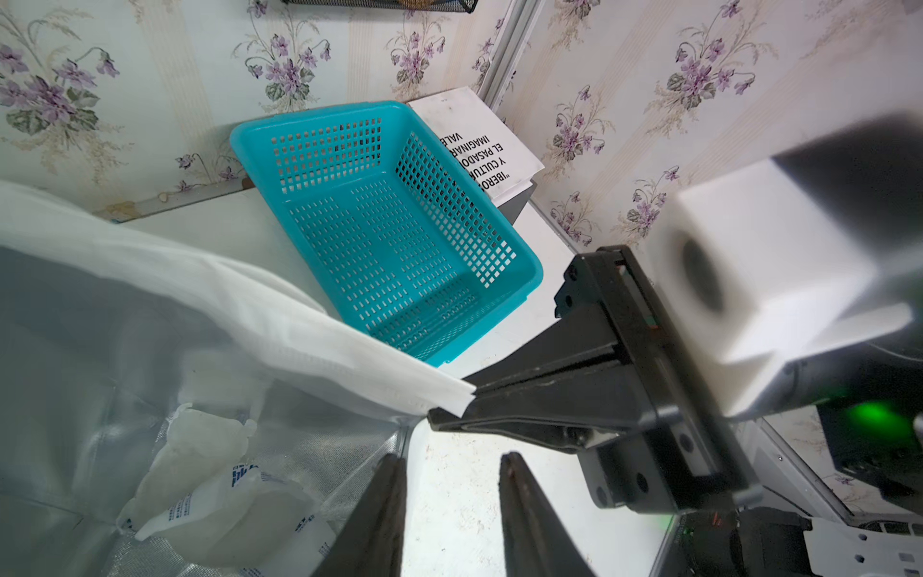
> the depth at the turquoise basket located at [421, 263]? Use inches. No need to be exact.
20 inches
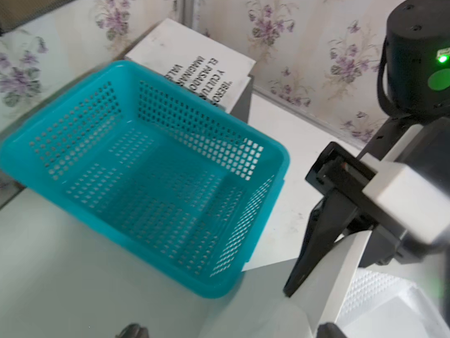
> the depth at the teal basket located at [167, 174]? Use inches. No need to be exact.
20 inches
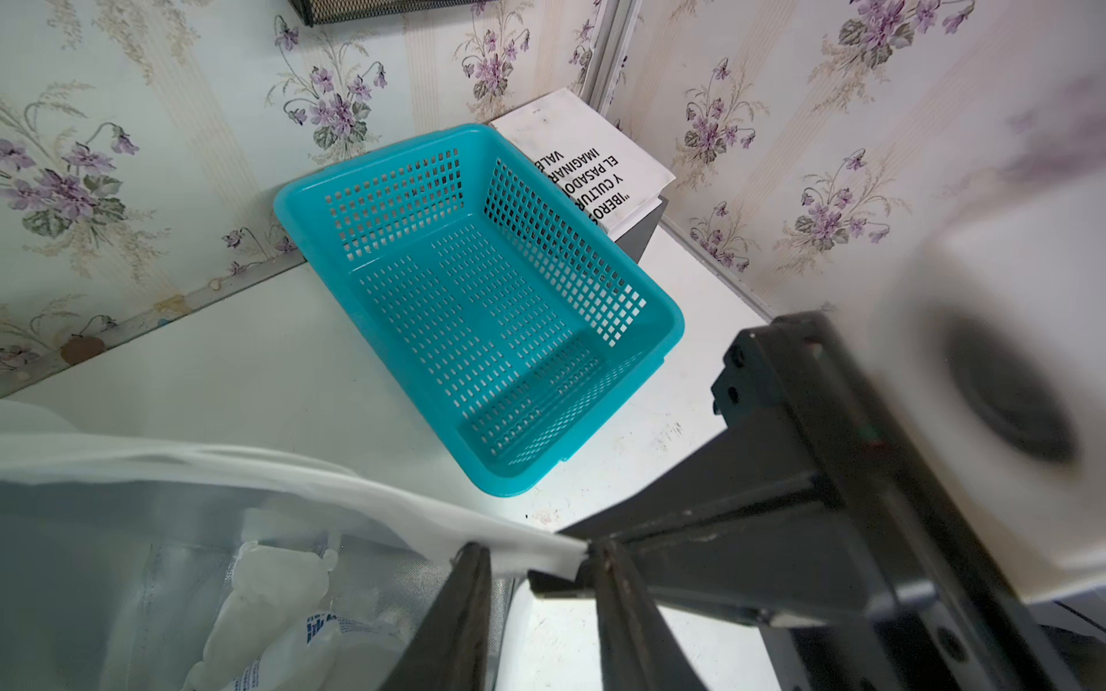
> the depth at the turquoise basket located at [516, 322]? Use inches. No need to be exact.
19 inches
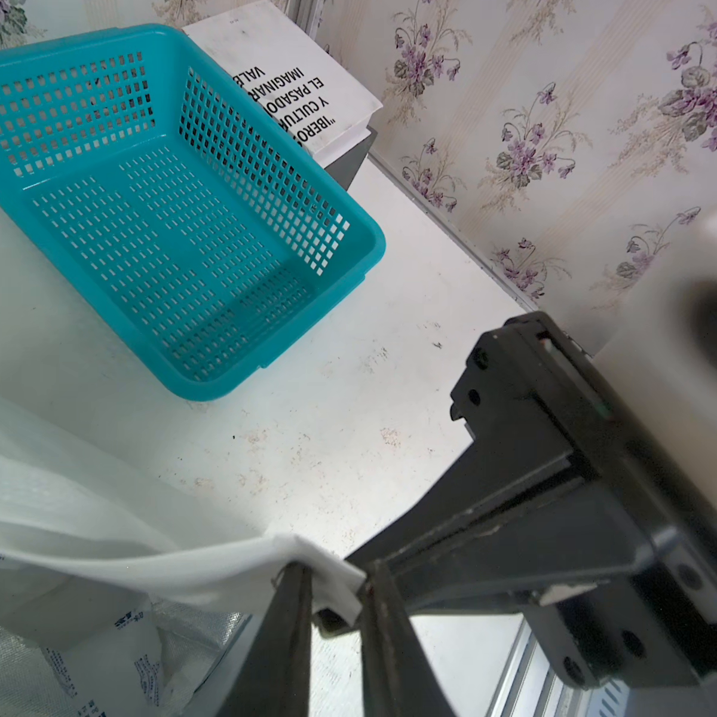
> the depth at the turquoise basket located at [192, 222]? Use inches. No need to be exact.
18 inches
